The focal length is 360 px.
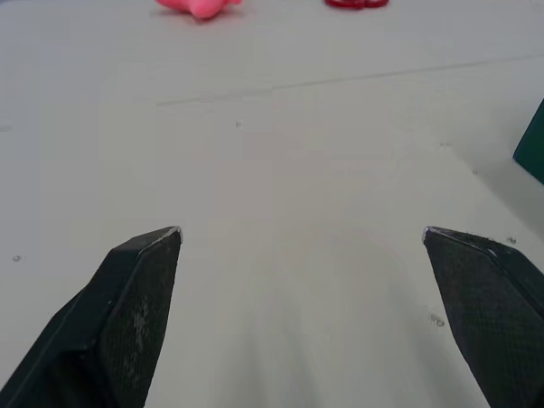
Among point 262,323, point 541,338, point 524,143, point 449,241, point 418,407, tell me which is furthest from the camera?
point 524,143

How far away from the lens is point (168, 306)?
90 millimetres

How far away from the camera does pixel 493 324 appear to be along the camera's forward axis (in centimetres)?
7.1

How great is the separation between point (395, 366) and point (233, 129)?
0.20 meters

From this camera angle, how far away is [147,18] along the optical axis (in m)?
0.50

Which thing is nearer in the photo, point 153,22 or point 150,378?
point 150,378

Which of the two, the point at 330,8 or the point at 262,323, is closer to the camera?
the point at 262,323

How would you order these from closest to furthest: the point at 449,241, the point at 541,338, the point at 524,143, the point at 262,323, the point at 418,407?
the point at 541,338, the point at 449,241, the point at 418,407, the point at 262,323, the point at 524,143

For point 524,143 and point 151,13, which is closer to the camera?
point 524,143

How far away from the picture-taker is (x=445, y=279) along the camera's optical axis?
0.294ft

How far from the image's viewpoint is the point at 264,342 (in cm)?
15.9

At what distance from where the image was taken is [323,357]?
15.3cm

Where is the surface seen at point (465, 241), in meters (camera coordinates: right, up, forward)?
(0.045, -0.009, 0.082)

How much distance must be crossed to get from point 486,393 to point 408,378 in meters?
0.07

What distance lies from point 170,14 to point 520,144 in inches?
18.58

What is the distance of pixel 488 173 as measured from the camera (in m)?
0.23

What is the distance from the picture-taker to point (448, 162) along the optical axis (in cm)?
24.6

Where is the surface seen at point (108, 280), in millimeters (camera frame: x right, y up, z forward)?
(-30, -14, 66)

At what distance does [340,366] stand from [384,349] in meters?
0.02

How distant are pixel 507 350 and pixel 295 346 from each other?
0.10 m

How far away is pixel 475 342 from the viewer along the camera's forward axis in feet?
0.25

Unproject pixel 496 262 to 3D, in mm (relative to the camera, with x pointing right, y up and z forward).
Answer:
(45, -12, 71)
